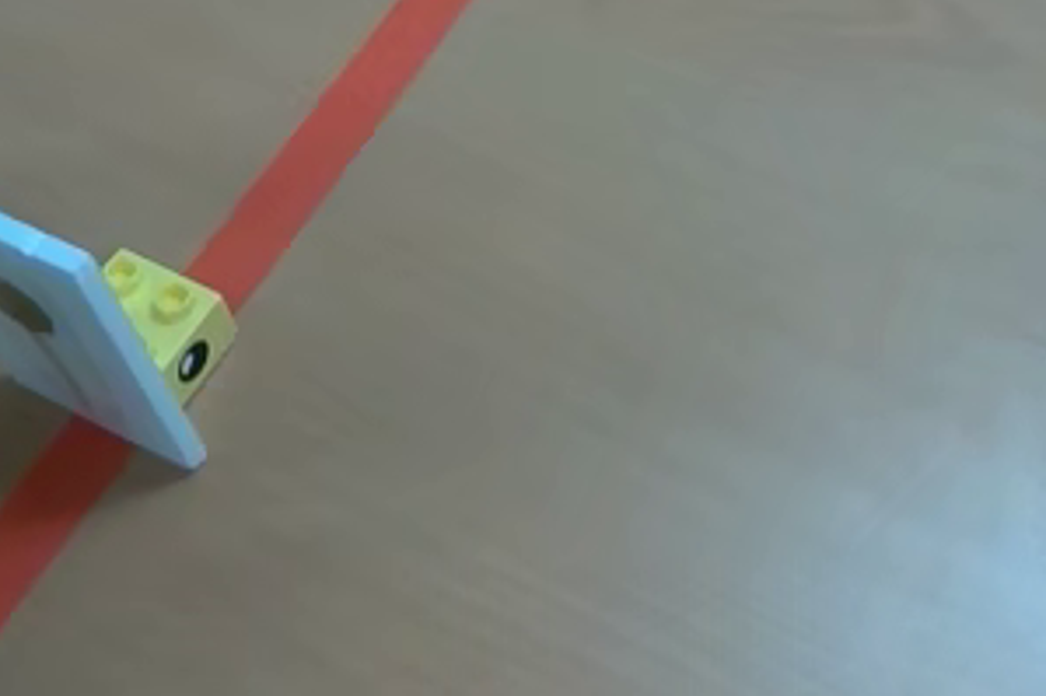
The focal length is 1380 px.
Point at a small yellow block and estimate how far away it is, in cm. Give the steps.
Position in the image: (180, 320)
Edges: (145, 259), (213, 373)
Size in the image = √((213 − 145)² + (373 − 259)²) = 133 px
True size ≈ 3.4 cm
Depth = focal length × true size ÷ size in the image = 1380 × 3.4 ÷ 133 = 35.3 cm
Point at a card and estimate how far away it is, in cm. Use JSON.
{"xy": [40, 302], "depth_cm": 28.9}
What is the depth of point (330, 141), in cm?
39.2
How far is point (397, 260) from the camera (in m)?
0.37
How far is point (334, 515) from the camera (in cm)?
33.6
